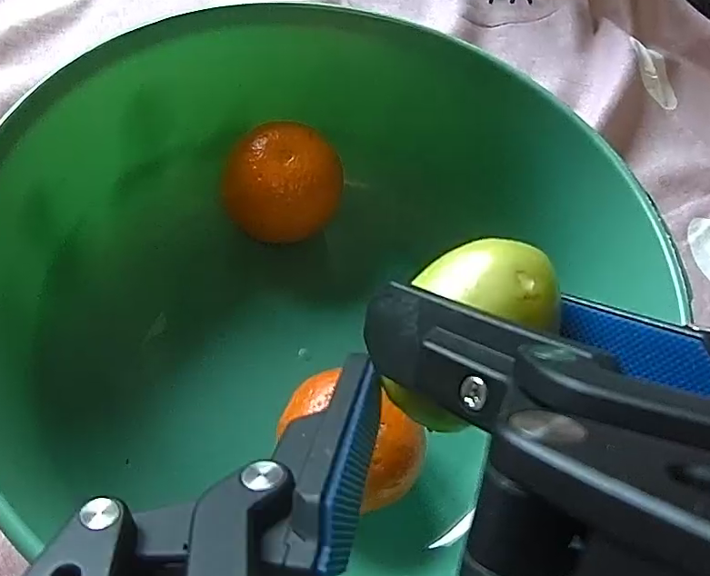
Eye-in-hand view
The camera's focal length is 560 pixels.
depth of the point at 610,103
About 30.3 centimeters
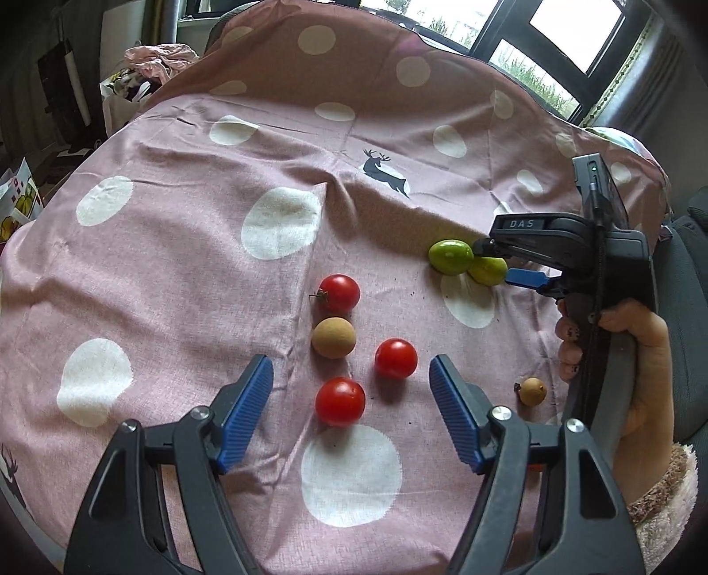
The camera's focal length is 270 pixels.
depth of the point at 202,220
About 19.2 centimeters
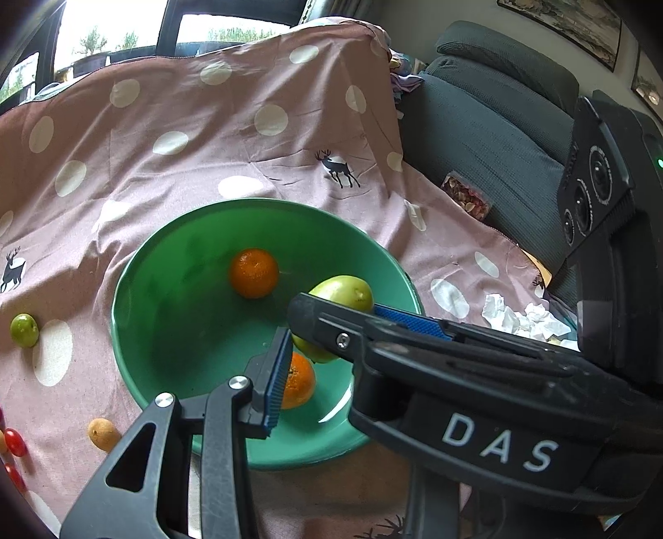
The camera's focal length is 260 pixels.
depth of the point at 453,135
About 53.8 centimeters
